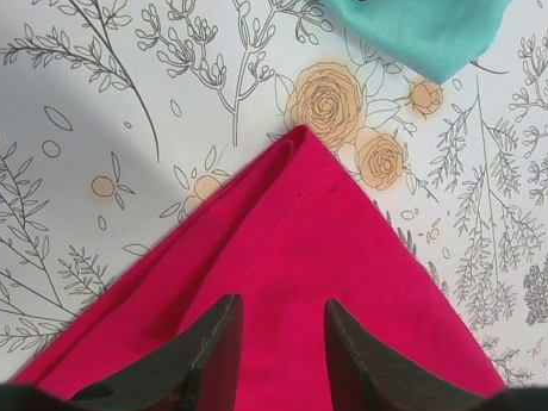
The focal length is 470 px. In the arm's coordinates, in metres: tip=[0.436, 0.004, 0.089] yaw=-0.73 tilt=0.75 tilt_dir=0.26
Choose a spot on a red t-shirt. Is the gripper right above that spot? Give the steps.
Red t-shirt: pixel (305, 235)
Spot straight below the gripper: (219, 259)
Offset right in the image ≈ 0.041 m
Offset up in the image ≈ 0.006 m
Image right, in the arm's axes = (cos(yaw), sin(yaw)) = (cos(-0.73), sin(-0.73)) = (0.745, -0.667)
Image up, in the arm's axes = (-sin(yaw), cos(yaw)) = (0.667, 0.745)
Move = offset right × image right + offset up × image up = 0.041 × (0.745, -0.667) + 0.006 × (0.667, 0.745) = (0.035, -0.023) m
New position = tip + move = (0.436, 0.004) + (0.035, -0.023) = (0.471, -0.019) m
Distance to move = √(0.035² + (-0.023)²) = 0.042 m
Lined up (within 0.02 m)? 0.042 ≥ 0.02, so no
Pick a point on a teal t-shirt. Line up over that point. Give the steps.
Teal t-shirt: pixel (424, 20)
Spot straight below the gripper: (219, 259)
Offset right in the image ≈ 0.081 m
Offset up in the image ≈ 0.097 m
Image right, in the arm's axes = (cos(yaw), sin(yaw)) = (cos(-0.73), sin(-0.73)) = (0.745, -0.667)
Image up, in the arm's axes = (-sin(yaw), cos(yaw)) = (0.667, 0.745)
Move = offset right × image right + offset up × image up = 0.081 × (0.745, -0.667) + 0.097 × (0.667, 0.745) = (0.125, 0.018) m
New position = tip + move = (0.436, 0.004) + (0.125, 0.018) = (0.561, 0.022) m
Distance to move = √(0.125² + 0.018²) = 0.126 m
Lined up already (within 0.02 m)? 0.126 ≥ 0.02, so no
